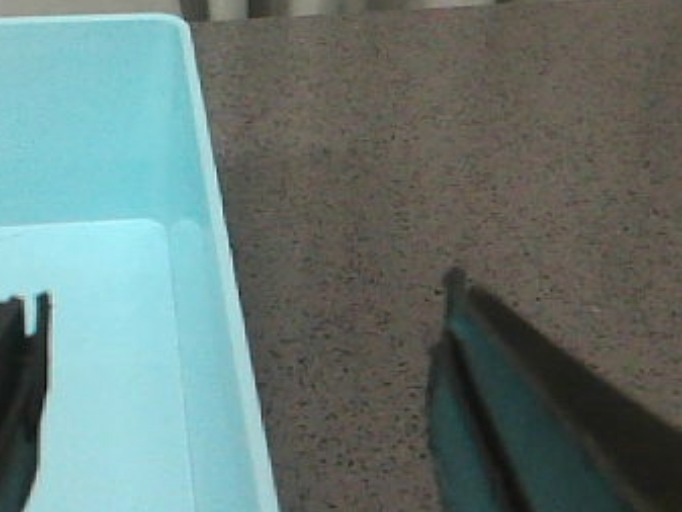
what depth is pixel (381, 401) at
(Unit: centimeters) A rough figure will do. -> The estimated depth of pixel (381, 401) from the camera is 38 cm.
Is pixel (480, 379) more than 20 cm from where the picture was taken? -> no
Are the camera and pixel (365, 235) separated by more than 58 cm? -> no
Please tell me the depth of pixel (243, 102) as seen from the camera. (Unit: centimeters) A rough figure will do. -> Looking through the camera, pixel (243, 102) is about 53 cm away.
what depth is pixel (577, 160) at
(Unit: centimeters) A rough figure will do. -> Pixel (577, 160) is at a depth of 52 cm.
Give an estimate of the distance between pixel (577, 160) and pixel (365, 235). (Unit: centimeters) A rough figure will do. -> Taking depth into account, pixel (577, 160) and pixel (365, 235) are 13 cm apart.
